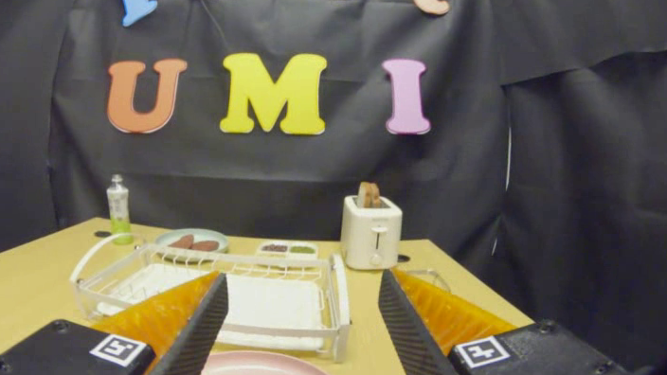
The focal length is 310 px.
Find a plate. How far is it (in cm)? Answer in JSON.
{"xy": [206, 234], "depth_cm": 82.4}
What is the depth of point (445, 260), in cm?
66.7
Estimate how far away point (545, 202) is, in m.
0.767
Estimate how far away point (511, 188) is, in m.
0.954
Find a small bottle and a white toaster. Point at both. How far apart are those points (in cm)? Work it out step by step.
Small bottle: at (117, 194), depth ≈ 65.8 cm
White toaster: at (369, 239), depth ≈ 65.7 cm
Gap across the image ≈ 63.1 cm
Depth gap = 65.8 - 65.7 = 0.1 cm
Total distance = √(gap across the image² + depth gap²) = √(63.1² + 0.1²) = 63.1 cm
